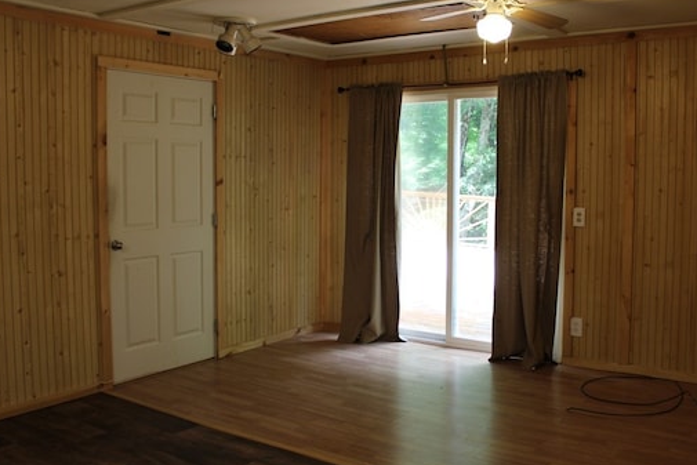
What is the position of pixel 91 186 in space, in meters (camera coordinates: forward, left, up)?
(4.52, 1.64, 0.29)

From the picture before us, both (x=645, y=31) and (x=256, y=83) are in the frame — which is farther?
(x=256, y=83)

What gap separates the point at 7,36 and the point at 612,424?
413cm

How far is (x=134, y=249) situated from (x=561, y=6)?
317 centimetres

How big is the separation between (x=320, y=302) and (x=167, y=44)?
265cm

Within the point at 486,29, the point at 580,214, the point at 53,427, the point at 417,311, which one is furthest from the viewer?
the point at 417,311

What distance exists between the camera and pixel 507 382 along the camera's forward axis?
187 inches

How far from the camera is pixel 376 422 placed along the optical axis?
13.3 feet

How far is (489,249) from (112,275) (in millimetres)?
2799

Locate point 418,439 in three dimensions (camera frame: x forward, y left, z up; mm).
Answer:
(3817, -386, -1132)

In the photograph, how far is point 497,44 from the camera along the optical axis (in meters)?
5.28

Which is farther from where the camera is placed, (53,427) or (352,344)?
(352,344)

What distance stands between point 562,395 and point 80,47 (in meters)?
3.78

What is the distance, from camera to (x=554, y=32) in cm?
464

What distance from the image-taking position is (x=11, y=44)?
4.07 meters

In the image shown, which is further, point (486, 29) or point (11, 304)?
point (11, 304)

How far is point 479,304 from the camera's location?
220 inches

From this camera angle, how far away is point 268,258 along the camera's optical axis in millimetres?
5871

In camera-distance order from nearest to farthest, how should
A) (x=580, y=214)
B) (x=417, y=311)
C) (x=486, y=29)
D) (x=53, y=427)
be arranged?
(x=486, y=29) < (x=53, y=427) < (x=580, y=214) < (x=417, y=311)

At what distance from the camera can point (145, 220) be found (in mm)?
4868

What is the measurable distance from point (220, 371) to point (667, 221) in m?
3.32

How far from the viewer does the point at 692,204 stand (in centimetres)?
460

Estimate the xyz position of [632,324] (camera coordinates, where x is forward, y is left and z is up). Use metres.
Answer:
(4.85, -2.01, -0.65)
